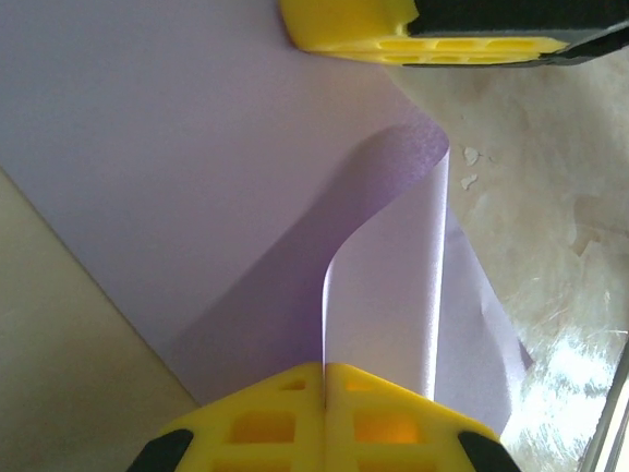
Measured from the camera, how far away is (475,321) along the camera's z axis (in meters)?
0.144

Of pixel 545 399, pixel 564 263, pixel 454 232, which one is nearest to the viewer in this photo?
pixel 454 232

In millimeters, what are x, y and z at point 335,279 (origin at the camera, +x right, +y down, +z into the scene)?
(5, 11, 109)

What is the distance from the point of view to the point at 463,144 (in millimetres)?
153

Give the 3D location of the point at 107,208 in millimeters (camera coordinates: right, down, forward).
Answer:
(-39, -5, 81)

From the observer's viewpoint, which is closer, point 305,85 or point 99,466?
point 99,466

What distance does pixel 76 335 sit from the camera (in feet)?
0.252

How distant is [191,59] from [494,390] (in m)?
0.140

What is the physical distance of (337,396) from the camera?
75 mm

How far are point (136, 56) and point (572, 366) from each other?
8.15 inches

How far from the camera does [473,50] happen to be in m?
0.097

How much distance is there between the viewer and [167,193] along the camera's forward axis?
89 mm

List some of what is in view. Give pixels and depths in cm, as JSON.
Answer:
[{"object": "sheet", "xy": [383, 280], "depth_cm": 11.7}]

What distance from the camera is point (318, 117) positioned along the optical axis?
11.4 cm

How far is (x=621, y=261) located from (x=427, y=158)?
0.171 metres

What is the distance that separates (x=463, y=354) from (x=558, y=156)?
11.8 centimetres

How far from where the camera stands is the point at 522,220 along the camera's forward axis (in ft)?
0.569

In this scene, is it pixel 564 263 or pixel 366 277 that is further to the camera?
pixel 564 263
